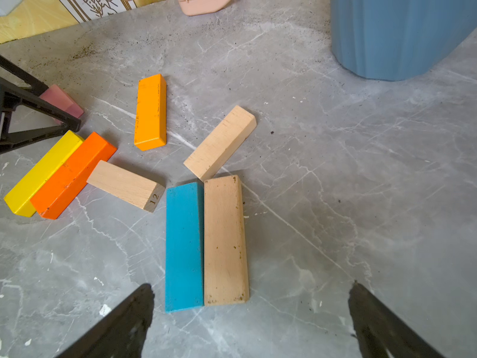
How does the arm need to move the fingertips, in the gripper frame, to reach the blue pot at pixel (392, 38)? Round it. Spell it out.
four inches right / four inches up / five inches forward
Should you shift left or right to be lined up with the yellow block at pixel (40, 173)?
left
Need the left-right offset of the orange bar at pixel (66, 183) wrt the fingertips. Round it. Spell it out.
seven inches left
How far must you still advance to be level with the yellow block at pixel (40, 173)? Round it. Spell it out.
five inches
